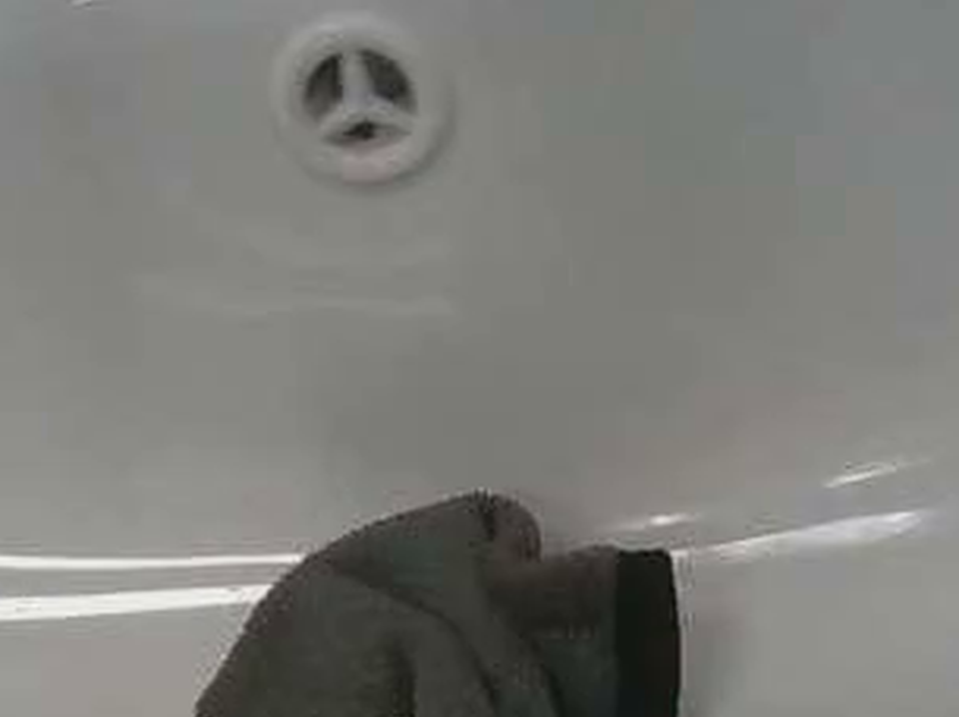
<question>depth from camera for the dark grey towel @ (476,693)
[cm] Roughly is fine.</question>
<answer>19</answer>
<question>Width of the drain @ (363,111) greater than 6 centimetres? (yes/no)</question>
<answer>no</answer>
